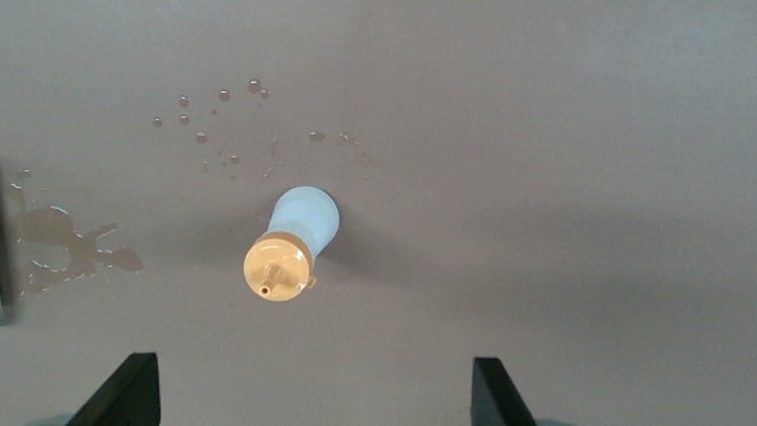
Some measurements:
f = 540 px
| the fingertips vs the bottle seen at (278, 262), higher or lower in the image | lower |
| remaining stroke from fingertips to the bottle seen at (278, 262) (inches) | 10 |
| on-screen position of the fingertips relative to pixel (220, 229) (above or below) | below |
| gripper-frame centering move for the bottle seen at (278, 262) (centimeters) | left 5 / down 4 |
